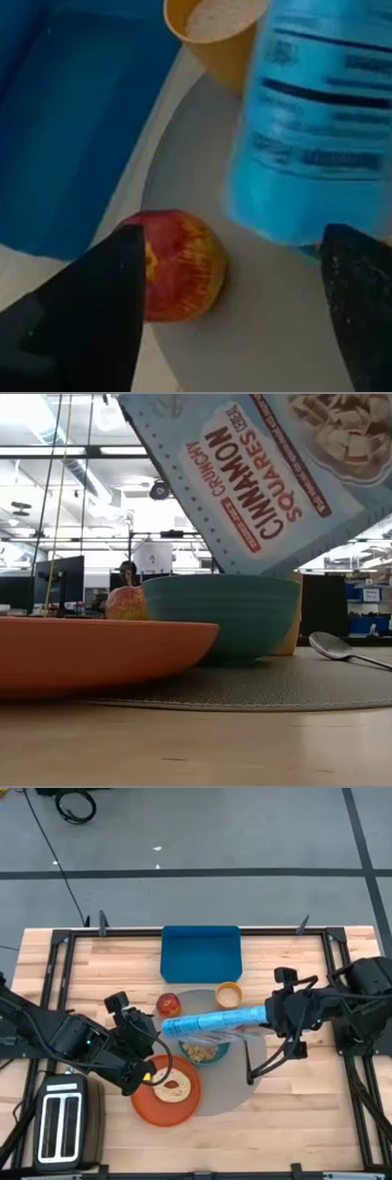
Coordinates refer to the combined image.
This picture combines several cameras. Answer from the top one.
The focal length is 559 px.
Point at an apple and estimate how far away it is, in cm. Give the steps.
Pixel: (179, 264)
Edge pixels: (166, 210), (194, 318)
Apparent size = sqrt((194 - 166)^2 + (318 - 210)^2) = 112 px
Real size: about 7.0 cm
Distance = focal length * real size / apparent size = 559 * 7.0 / 112 = 34.9 cm
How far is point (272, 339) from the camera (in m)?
0.366
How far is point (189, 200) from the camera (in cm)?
43.1
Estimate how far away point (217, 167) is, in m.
0.436
